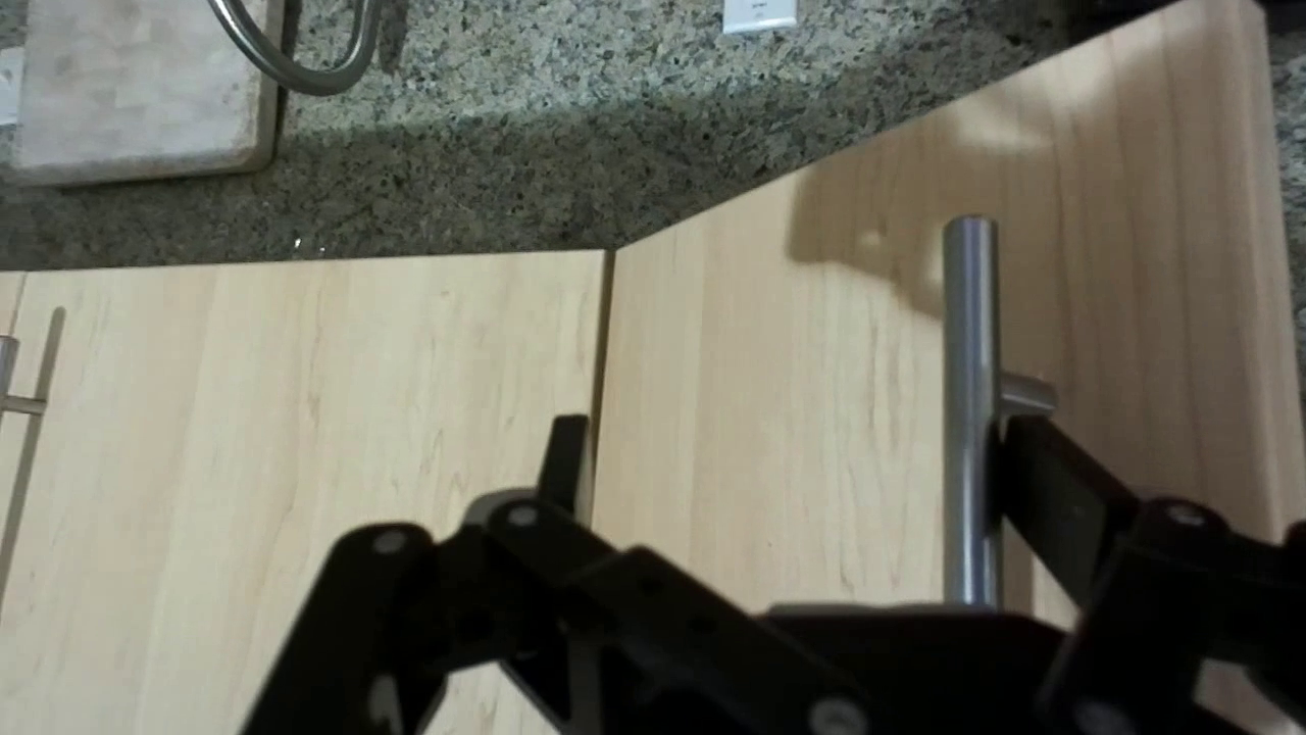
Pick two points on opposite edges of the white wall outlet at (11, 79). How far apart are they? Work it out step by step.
Real size ≈ 10.4 cm
Opposite edges: (11, 48), (11, 124)
Size in pixels = 124 − 48 = 76 px
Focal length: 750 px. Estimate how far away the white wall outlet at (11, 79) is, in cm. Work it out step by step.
Distance = focal length × real size ÷ size in pixels = 750 × 10.4 ÷ 76 = 102.6 cm
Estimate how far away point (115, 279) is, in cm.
45.5
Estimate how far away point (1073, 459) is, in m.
0.14
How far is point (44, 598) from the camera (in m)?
0.42
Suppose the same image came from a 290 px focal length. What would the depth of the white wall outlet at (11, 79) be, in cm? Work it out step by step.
Distance = focal length × real size ÷ size in pixels = 290 × 10.4 ÷ 76 = 39.7 cm
